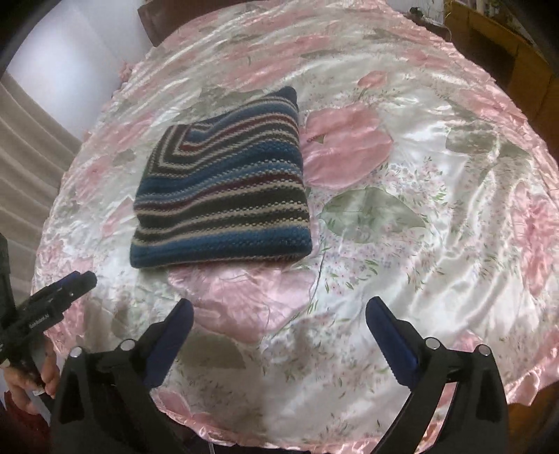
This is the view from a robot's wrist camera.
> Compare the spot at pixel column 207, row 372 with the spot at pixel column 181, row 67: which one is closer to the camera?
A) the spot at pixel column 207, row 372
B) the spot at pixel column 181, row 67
A)
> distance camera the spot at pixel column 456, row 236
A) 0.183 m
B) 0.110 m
A)
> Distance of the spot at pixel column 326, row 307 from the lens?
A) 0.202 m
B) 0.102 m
A)
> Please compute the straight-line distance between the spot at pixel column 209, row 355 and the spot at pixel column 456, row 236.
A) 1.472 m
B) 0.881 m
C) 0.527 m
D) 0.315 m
D)
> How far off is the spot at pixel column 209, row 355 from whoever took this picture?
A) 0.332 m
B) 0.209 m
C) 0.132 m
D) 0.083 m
B)
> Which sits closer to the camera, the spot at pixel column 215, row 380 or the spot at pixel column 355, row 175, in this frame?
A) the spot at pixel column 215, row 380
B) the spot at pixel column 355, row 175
A)
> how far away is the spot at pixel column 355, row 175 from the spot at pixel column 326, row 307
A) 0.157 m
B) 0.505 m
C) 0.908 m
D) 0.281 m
A)
